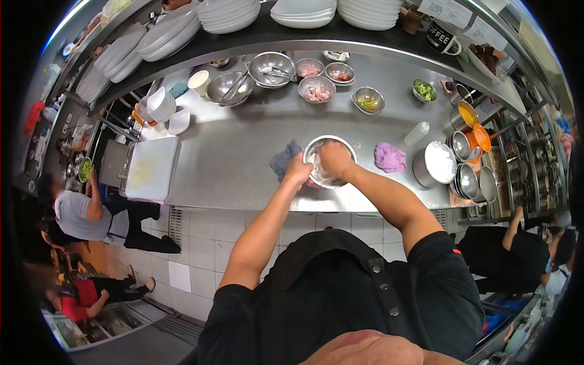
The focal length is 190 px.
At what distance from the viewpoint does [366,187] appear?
0.460 m

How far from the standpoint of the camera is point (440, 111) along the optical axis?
897mm

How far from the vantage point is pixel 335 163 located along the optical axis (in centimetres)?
52.1

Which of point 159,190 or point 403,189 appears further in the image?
point 159,190

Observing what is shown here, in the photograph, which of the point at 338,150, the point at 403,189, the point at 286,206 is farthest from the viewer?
the point at 338,150

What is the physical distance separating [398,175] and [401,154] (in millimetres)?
101

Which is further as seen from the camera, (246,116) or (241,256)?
(246,116)

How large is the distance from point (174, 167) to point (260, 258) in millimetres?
757

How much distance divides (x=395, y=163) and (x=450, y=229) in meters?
1.707

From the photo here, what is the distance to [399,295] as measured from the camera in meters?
0.204

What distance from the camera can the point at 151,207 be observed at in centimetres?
168.6

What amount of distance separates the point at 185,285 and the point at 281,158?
1819 mm

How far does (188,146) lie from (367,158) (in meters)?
0.898

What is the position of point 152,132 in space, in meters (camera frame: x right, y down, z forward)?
(-0.961, -0.340, 0.910)

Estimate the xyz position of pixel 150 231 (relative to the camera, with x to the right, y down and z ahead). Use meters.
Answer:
(-1.829, 0.571, 1.705)

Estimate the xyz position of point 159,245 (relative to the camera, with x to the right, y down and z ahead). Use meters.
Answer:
(-1.644, 0.713, 1.656)

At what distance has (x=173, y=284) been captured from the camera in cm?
151.3

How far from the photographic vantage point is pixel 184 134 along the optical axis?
2.904ft

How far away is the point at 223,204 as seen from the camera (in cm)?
78.1

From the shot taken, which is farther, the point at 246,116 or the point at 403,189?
the point at 246,116

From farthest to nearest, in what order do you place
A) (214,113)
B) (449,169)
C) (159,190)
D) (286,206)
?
(214,113), (159,190), (449,169), (286,206)

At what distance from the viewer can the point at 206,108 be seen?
92.2 cm

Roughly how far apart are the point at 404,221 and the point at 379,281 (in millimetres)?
172
